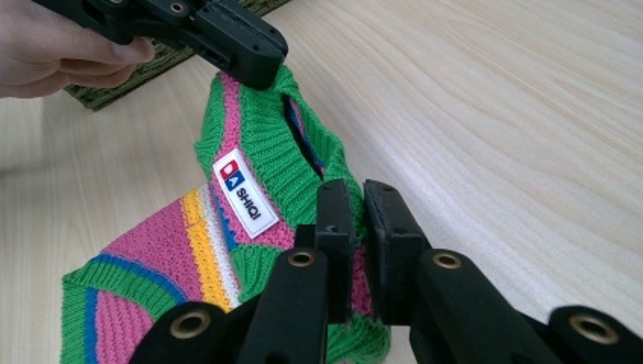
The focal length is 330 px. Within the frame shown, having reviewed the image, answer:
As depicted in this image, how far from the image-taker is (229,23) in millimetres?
148

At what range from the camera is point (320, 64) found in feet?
0.937

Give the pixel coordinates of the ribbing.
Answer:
[357, 205]

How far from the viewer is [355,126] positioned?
243 millimetres

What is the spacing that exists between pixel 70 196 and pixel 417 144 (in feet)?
0.941

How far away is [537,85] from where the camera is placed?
8.79 inches

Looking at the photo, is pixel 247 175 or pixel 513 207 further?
pixel 513 207

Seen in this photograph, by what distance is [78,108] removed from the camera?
343 millimetres

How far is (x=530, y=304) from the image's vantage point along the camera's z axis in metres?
0.162

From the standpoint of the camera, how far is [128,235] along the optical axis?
9.29 inches

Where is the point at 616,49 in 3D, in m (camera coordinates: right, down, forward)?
(0.201, -0.090, 0.223)

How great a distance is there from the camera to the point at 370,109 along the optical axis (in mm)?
247

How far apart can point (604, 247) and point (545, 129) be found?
0.078m

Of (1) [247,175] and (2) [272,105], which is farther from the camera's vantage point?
(2) [272,105]

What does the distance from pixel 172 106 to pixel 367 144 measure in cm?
19.2

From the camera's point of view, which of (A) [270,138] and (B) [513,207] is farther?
(B) [513,207]

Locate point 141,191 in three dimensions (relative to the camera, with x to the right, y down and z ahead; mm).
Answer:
(-143, 8, 262)

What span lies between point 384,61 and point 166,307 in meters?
0.238
